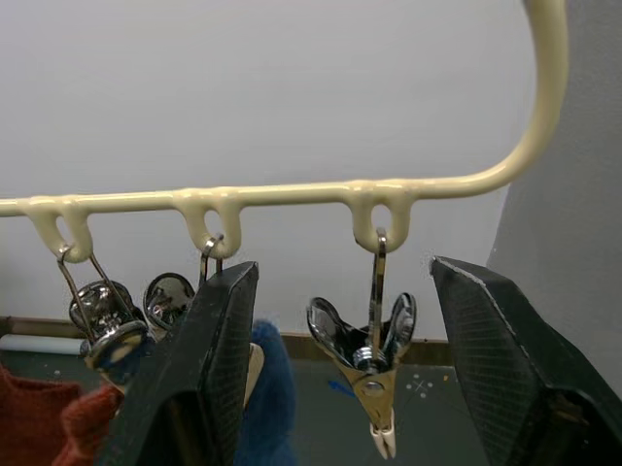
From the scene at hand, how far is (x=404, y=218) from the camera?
0.111 meters

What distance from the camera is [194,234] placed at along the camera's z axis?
0.119m

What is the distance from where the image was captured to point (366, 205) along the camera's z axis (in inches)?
4.17

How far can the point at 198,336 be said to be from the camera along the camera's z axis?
68 mm

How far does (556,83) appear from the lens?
84 mm

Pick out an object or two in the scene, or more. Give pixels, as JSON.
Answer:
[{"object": "end clip", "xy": [374, 353]}]

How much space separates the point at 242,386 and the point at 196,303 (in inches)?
0.81

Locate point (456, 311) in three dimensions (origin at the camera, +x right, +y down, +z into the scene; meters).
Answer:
(0.036, 0.020, 0.092)

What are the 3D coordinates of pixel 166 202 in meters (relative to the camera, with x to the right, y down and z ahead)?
(-0.045, -0.009, 0.119)

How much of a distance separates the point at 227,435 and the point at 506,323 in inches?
2.19

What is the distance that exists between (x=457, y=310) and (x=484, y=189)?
0.040 metres

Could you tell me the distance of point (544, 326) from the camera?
0.224 feet

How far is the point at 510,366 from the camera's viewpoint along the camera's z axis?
66mm

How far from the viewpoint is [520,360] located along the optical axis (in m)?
0.064
